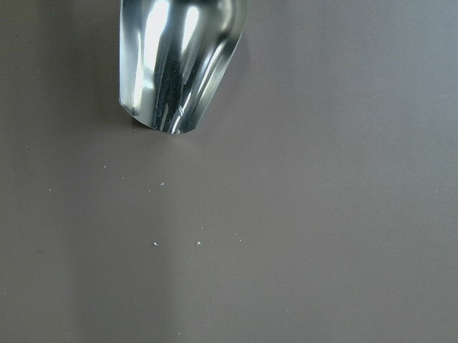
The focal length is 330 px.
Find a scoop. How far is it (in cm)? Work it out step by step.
Pixel: (178, 64)
Endpoints: (119, 67), (227, 67)
Span in pixels = 227 - 119 = 108 px
True span ~ 8.8 cm
Distance = focal length * true span / span in pixels = 330 * 8.8 / 108 = 26.9 cm
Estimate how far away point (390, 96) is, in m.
0.294
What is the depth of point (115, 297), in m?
0.305
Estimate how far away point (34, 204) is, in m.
0.299
